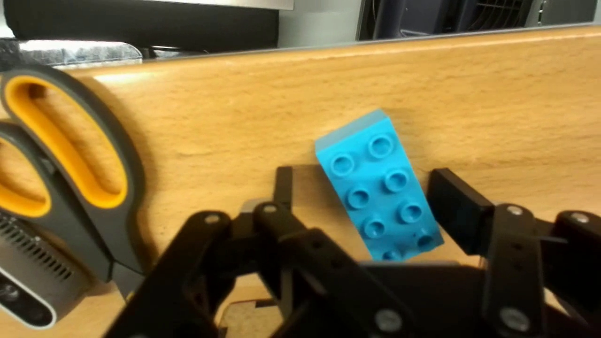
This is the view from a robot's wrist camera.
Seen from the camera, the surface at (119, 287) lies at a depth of 186 mm.
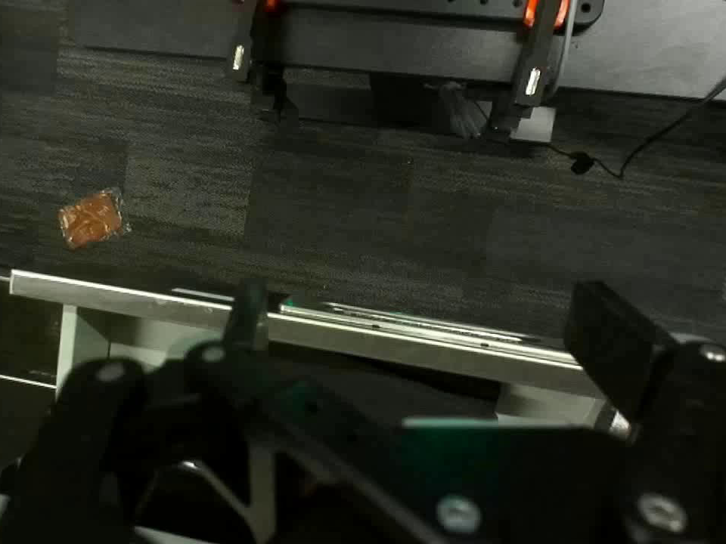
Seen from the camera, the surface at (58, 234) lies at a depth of 1302 mm.
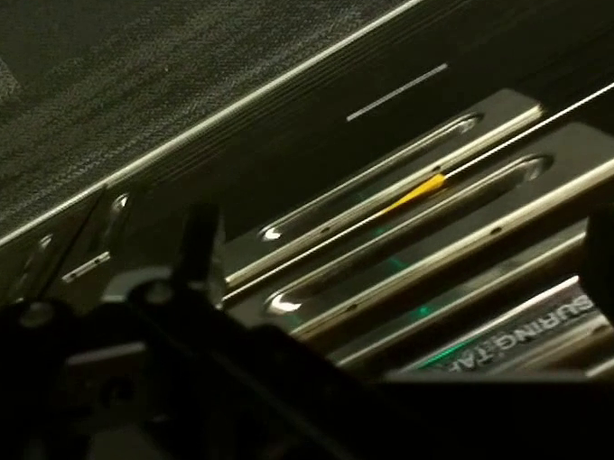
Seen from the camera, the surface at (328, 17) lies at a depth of 976 mm.
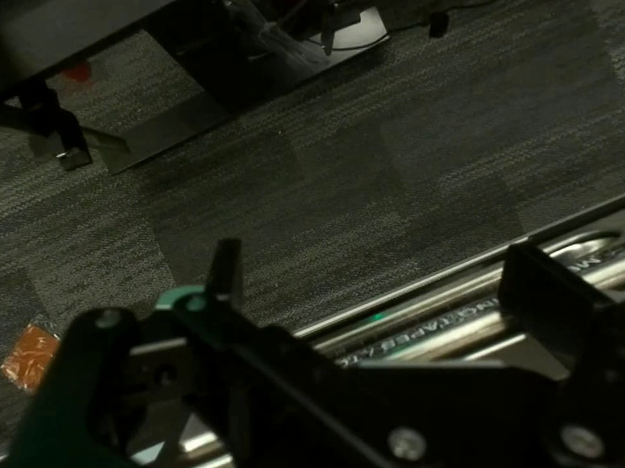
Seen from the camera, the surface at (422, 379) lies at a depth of 93 mm.
